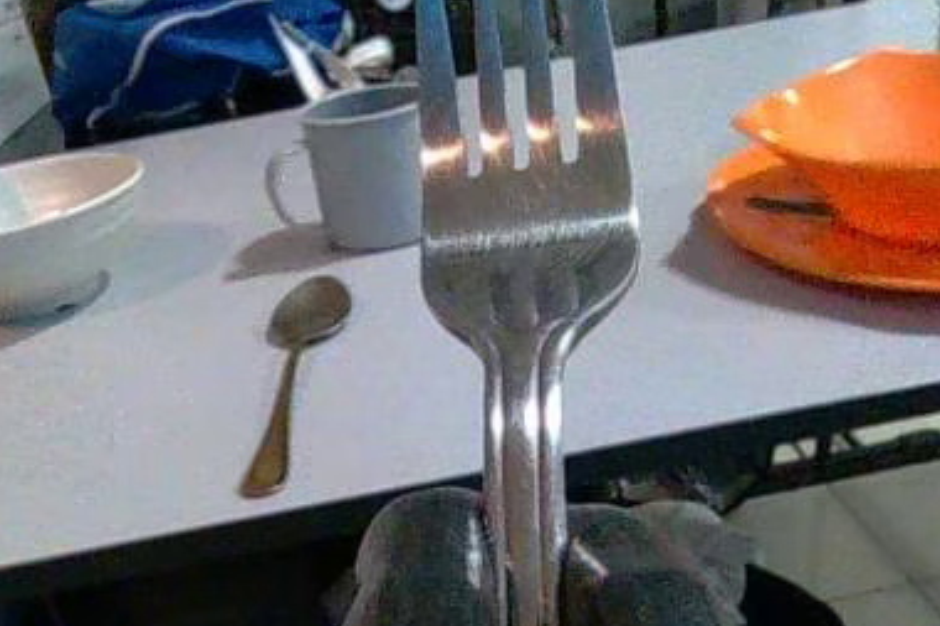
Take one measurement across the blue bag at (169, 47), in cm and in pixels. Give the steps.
Physical size ≈ 29.4 cm
Opposite edges: (54, 70), (343, 13)
Size in pixels = √((343 − 54)² + (70 − 13)²) = 295 px
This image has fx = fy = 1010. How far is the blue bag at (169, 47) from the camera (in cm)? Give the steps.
Distance from the camera = focal length × physical size / size in pixels = 1010 × 29.4 / 295 = 100.7 cm
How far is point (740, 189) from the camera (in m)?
0.516
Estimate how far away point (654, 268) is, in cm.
49.5
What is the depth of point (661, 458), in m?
0.373
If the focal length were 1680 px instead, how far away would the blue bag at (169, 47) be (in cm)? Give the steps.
Distance from the camera = focal length × physical size / size in pixels = 1680 × 29.4 / 295 = 167.4 cm
